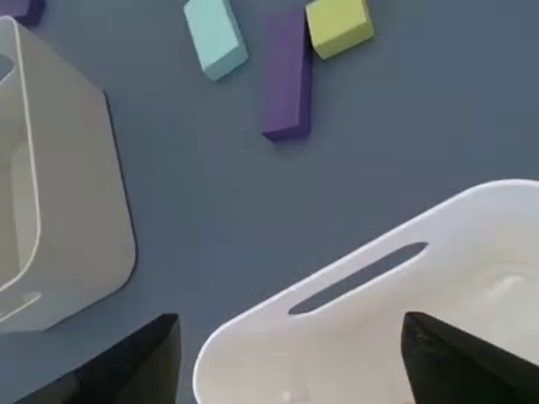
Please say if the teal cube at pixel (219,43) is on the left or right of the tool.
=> The side of the gripper that the teal cube at pixel (219,43) is on is the left.
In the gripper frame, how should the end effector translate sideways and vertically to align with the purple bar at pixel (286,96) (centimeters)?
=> In the gripper frame, pointing the fingers straight at the purple bar at pixel (286,96) calls for a shift of 1.2cm right and 4.7cm up.
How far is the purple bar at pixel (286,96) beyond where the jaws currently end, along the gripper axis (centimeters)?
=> Moving straight along its axis, the tool tip reaches the level of the purple bar at pixel (286,96) after 17.7cm.
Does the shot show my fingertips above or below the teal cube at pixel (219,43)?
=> The fingertips appear below the teal cube at pixel (219,43) in the shot.
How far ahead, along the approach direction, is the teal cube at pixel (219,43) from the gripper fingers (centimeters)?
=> In the gripper's forward direction, the gap from the tips to the teal cube at pixel (219,43) measures 21.7cm.
